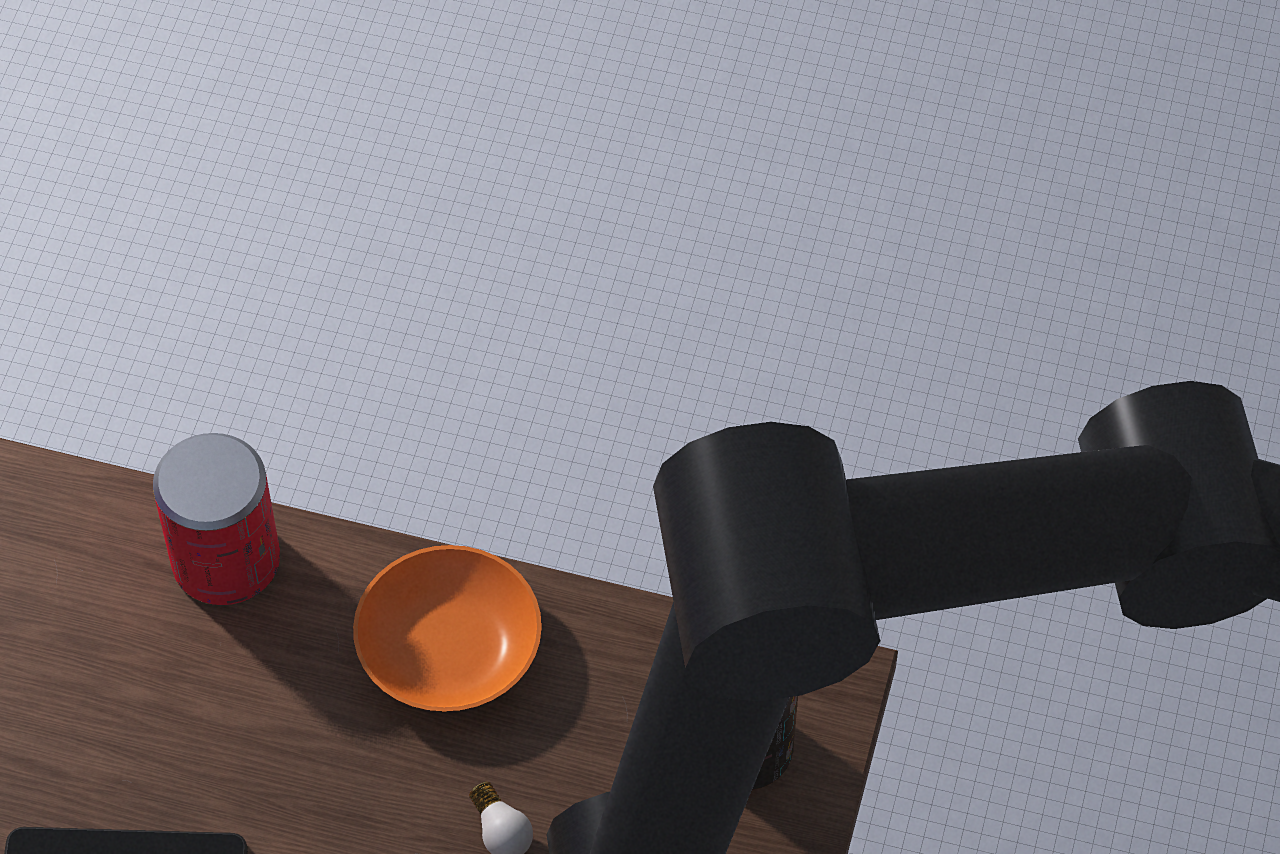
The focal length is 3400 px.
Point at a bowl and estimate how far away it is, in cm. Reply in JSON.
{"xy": [447, 628], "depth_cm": 228.2}
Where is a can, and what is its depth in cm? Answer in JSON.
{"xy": [217, 518], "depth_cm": 220.4}
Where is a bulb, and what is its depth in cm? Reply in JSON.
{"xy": [501, 822], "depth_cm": 217.6}
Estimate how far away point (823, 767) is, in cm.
223.2
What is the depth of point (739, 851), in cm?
220.1
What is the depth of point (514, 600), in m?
2.279
